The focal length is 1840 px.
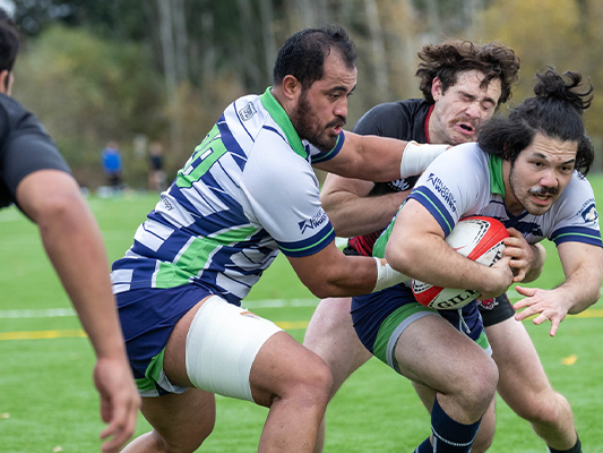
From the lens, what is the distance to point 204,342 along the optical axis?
7.18 meters

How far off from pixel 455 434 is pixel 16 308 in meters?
14.8

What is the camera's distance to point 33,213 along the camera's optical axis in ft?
16.6

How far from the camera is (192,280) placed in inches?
300

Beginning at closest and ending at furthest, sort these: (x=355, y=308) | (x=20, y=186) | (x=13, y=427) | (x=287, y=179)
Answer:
(x=20, y=186)
(x=287, y=179)
(x=355, y=308)
(x=13, y=427)

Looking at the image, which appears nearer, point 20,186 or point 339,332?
point 20,186

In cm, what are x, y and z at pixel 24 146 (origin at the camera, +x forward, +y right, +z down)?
(525, -79, -23)

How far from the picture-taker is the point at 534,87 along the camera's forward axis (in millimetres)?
8365

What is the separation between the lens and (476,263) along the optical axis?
25.7 ft

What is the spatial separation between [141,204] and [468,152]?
5217 cm

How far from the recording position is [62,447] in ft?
38.0

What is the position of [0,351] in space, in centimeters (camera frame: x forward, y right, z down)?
(1763, -287, 119)

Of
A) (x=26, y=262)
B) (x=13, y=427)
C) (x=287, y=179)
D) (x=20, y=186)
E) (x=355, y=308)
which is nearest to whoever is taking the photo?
(x=20, y=186)

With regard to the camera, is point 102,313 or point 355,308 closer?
point 102,313

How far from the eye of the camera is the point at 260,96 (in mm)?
8047

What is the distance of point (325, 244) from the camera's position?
7668mm

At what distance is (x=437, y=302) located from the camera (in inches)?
333

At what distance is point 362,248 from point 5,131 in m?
4.93

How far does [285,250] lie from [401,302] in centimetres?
150

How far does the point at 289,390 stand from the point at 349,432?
5.14m

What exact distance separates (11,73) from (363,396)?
27.2 feet

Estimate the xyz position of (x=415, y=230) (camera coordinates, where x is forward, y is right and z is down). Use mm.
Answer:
(7701, 479, 17)

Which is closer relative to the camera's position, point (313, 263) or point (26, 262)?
point (313, 263)
